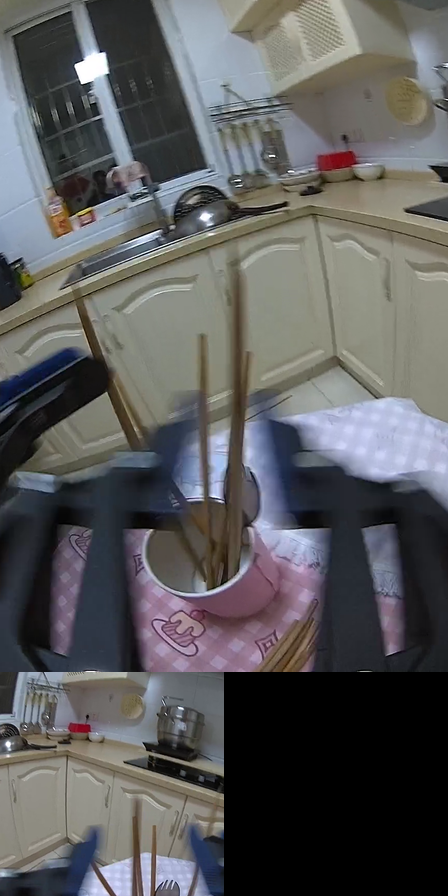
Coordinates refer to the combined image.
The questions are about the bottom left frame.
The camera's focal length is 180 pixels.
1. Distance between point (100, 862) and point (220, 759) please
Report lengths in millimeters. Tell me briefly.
Measured in 3D, the distance from point (100, 862) to point (220, 759) is 1150 millimeters.
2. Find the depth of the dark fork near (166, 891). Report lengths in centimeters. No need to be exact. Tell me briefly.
The distance between the lens and the dark fork near (166, 891) is 18 centimeters.
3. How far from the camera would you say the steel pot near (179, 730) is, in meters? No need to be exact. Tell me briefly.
The steel pot near (179, 730) sits 0.90 meters from the camera.
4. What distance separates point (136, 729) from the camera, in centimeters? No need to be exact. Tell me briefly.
From the lens, point (136, 729) is about 146 centimeters away.
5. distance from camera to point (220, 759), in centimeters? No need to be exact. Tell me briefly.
In camera coordinates, point (220, 759) has a depth of 110 centimeters.
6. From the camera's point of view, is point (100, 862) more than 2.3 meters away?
No.
